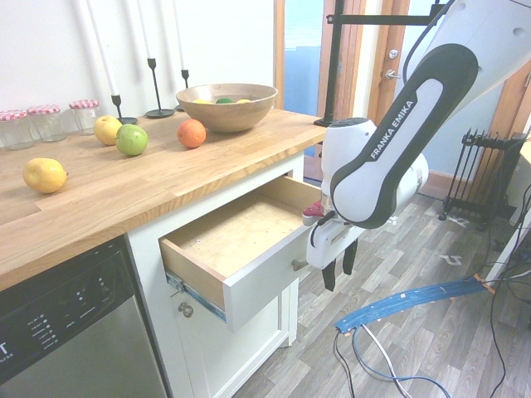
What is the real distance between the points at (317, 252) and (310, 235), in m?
0.037
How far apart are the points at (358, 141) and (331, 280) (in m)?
0.287
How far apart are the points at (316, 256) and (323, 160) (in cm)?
17.1
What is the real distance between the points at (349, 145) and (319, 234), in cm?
16.0
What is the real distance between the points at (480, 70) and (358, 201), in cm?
19.6
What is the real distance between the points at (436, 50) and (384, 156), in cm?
12.7
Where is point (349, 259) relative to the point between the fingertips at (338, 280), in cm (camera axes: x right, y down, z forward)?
2.3, -4.7, 0.0
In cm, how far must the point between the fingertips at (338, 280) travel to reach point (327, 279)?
5.6
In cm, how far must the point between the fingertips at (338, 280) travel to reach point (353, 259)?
5.7
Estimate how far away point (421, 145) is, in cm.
38.4
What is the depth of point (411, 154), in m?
0.392
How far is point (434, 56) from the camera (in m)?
0.356
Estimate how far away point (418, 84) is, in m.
0.369
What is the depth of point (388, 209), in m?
0.432
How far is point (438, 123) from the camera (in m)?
0.368
